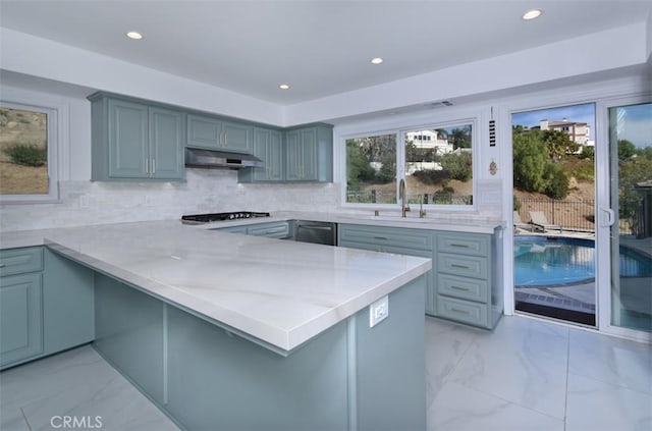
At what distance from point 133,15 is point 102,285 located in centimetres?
194

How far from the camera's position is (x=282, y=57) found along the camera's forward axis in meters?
2.95

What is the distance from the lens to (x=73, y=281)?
2.54 metres

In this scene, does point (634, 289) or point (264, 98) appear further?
point (264, 98)

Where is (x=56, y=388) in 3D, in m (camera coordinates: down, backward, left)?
(1.13, -2.13, 1.76)

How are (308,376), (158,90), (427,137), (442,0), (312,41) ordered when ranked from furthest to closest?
1. (427,137)
2. (158,90)
3. (312,41)
4. (442,0)
5. (308,376)

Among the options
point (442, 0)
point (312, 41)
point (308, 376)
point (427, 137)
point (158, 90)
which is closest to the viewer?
point (308, 376)

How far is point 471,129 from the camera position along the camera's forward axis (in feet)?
11.6

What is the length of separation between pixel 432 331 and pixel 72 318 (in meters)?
2.98

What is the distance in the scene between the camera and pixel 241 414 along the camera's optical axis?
1322 millimetres

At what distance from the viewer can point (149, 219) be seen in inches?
139

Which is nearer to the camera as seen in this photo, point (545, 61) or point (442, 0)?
point (442, 0)

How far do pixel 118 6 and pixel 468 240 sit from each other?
3195 millimetres

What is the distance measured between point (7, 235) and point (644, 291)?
5.11 meters

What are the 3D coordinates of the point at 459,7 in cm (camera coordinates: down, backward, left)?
(-138, -217, -89)

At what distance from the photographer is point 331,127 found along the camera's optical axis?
456 centimetres

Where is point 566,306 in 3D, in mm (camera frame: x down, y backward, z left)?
(949, -3412, -2522)

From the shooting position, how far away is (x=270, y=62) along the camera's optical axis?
121 inches

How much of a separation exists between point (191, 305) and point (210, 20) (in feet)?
7.05

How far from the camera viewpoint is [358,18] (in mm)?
2318

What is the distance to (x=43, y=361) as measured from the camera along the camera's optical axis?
2467 mm

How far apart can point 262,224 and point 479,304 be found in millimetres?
2420

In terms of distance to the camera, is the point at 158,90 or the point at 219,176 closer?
the point at 158,90
